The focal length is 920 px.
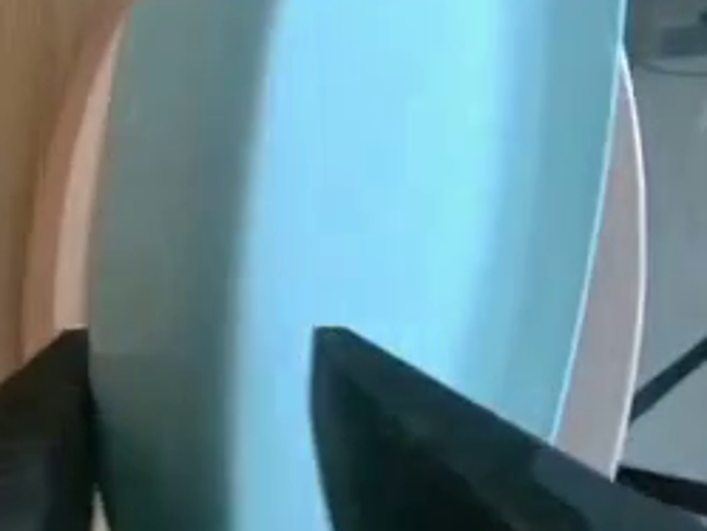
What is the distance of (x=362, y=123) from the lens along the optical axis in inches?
6.30

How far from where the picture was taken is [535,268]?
0.212 meters

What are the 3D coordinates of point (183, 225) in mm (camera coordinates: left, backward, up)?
(15, -82, 4)

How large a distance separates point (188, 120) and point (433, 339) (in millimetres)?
119

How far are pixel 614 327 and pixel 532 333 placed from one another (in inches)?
2.19

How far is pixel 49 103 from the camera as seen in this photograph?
0.508 ft

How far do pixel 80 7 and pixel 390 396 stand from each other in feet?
0.348

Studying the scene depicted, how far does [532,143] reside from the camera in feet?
0.678

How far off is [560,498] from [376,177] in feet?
0.331

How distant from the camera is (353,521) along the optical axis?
0.316ft

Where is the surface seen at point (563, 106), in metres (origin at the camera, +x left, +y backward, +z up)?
(-0.042, -0.206, 0.034)

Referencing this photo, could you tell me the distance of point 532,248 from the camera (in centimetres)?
21.1

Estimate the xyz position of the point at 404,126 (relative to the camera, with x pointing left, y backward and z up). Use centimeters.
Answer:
(-0.8, -17.3, 2.5)

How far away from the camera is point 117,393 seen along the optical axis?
0.085 metres

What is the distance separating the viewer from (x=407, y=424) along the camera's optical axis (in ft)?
0.275

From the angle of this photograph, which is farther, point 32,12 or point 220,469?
point 32,12

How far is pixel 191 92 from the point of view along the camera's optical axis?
0.268 ft

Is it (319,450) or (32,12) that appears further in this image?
(32,12)

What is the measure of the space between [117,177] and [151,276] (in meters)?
0.010

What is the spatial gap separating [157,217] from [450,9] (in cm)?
11.0
